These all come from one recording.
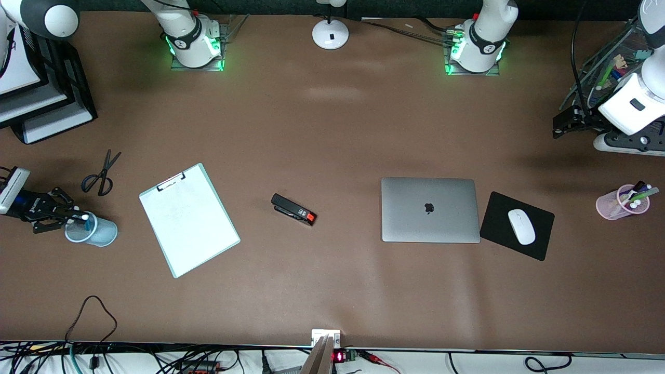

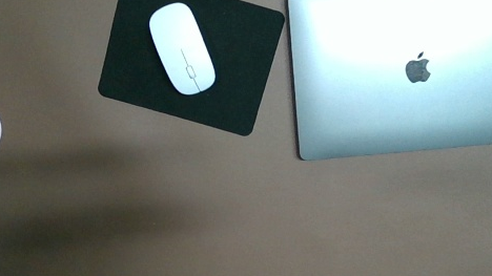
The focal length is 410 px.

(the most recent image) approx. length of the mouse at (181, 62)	11.1 cm
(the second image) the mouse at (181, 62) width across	5.6 cm
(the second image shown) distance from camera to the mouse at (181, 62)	49.4 cm
